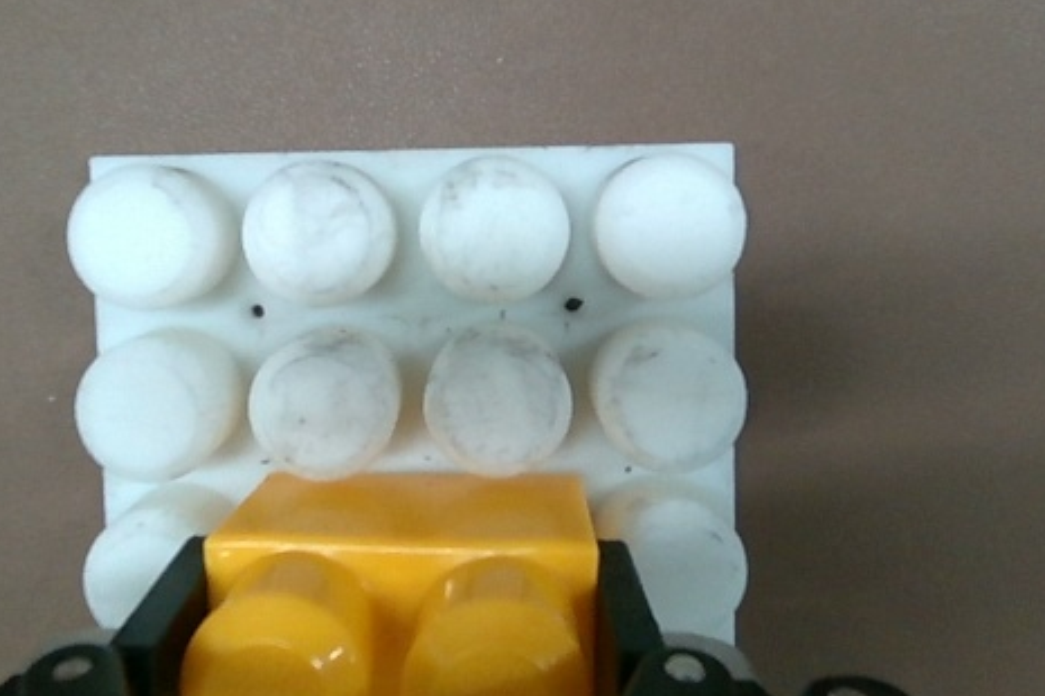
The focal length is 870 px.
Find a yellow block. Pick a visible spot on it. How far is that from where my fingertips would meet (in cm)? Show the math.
Where the fingertips would meet: pixel (406, 579), depth: about 16.4 cm
Yellow block: pixel (421, 605), depth: about 13.5 cm
Forward = object depth - fingertip depth = 13.5 - 16.4 = -2.9 cm
Right of the fingertips: about 0.4 cm
Down from the fingertips: about -0.7 cm
Distance = sqrt(forward^2 + right^2 + down^2) = sqrt((-2.9)^2 + 0.4^2 + (-0.7)^2) = 3.0 cm
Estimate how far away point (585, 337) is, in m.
0.167
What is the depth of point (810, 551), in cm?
18.1
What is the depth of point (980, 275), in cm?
17.8
